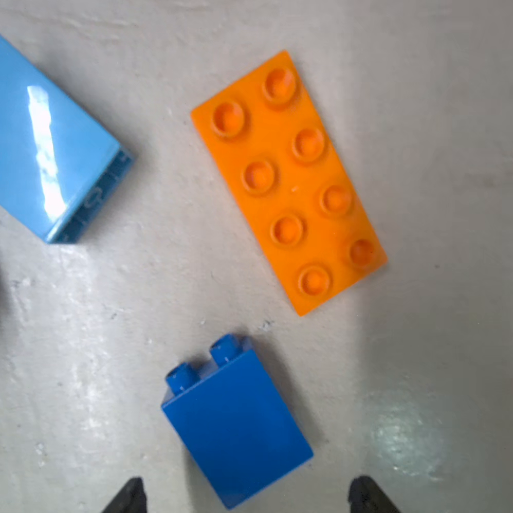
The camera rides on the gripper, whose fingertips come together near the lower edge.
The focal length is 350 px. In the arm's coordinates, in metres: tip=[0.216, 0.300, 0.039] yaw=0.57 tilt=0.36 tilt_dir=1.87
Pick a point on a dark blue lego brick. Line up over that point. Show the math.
Dark blue lego brick: pixel (225, 409)
Where the gripper would land: (247, 475)
Offset right in the image ~ -0.006 m
Offset up in the image ~ 0.020 m
Image right, in the arm's axes = (cos(yaw), sin(yaw)) = (cos(0.57), sin(0.57)) = (0.842, 0.540)
Image up, in the arm's axes = (-sin(yaw), cos(yaw)) = (-0.540, 0.842)
Move = offset right * image right + offset up * image up = -0.006 * (0.842, 0.540) + 0.020 * (-0.540, 0.842) = (-0.016, 0.014) m
Goal = tip + move = (0.216, 0.300) + (-0.016, 0.014) = (0.200, 0.314) m
Length of the move = sqrt((-0.016)**2 + 0.014**2) = 0.021 m
Lined up already (within 0.02 m)? 0.021 >= 0.02, so no
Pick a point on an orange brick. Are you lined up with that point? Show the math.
Orange brick: pixel (260, 125)
Where the gripper would land: (247, 475)
Offset right in the image ~ 0.003 m
Offset up in the image ~ 0.098 m
Image right, in the arm's axes = (cos(yaw), sin(yaw)) = (cos(0.57), sin(0.57)) = (0.842, 0.540)
Image up, in the arm's axes = (-sin(yaw), cos(yaw)) = (-0.540, 0.842)
Move = offset right * image right + offset up * image up = 0.003 * (0.842, 0.540) + 0.098 * (-0.540, 0.842) = (-0.050, 0.084) m
Goal = tip + move = (0.216, 0.300) + (-0.050, 0.084) = (0.166, 0.384) m
Length of the move = sqrt((-0.050)**2 + 0.084**2) = 0.098 m
Lined up (within 0.02 m)? 0.098 >= 0.02, so no
